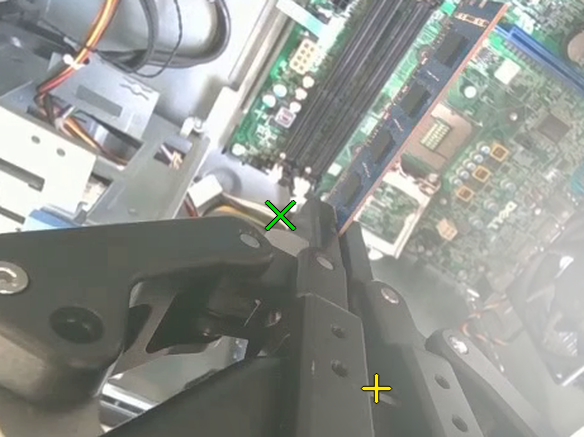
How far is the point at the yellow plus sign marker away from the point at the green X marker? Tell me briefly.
Roughly 28.5 centimeters in a straight line.
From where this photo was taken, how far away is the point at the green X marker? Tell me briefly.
About 37.8 centimeters from the camera.
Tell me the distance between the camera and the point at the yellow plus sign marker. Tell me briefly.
9.6 centimeters.
